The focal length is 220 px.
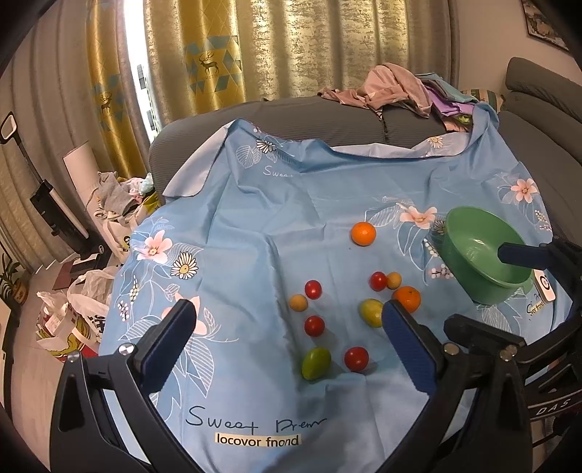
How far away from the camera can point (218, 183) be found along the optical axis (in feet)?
1.867

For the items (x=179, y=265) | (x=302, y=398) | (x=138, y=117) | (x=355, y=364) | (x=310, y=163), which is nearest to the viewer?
(x=302, y=398)

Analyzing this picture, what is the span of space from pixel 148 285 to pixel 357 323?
1.186ft

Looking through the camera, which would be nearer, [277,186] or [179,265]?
[179,265]

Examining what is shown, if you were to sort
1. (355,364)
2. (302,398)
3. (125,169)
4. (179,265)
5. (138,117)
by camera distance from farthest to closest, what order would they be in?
(125,169) → (138,117) → (179,265) → (355,364) → (302,398)

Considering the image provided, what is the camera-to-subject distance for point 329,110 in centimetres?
60.8

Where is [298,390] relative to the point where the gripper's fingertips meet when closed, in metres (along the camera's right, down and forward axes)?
(0.008, 0.137, 0.078)

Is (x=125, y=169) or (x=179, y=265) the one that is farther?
(x=125, y=169)

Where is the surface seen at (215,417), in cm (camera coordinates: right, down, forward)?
(-9.3, 21.9, 19.4)

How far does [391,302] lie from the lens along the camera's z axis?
101mm

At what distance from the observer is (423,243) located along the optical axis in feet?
1.151

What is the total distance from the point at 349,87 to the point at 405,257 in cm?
100.4

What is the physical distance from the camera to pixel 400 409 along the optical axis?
179mm

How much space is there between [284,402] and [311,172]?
56.9 cm

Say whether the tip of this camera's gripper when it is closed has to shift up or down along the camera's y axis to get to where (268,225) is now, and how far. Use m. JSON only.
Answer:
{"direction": "up", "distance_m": 0.060}

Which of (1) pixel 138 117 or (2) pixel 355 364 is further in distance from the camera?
(1) pixel 138 117

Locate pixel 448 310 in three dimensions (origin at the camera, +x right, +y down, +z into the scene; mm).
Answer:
(234, 109, 260)

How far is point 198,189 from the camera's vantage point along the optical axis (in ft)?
1.958

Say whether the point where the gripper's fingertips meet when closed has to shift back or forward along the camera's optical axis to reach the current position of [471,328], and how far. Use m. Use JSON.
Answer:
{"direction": "back", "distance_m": 0.050}

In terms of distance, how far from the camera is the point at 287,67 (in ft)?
2.668

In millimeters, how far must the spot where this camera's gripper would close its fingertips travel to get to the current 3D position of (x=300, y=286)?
221

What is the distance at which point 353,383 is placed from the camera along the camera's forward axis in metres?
0.201

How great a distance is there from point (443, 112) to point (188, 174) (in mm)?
865

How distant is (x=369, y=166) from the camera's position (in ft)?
2.064

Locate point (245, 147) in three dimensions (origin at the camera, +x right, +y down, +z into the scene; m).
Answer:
(-0.129, -0.253, 0.578)

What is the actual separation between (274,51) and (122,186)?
84.0cm

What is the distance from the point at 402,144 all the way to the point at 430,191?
0.241 m
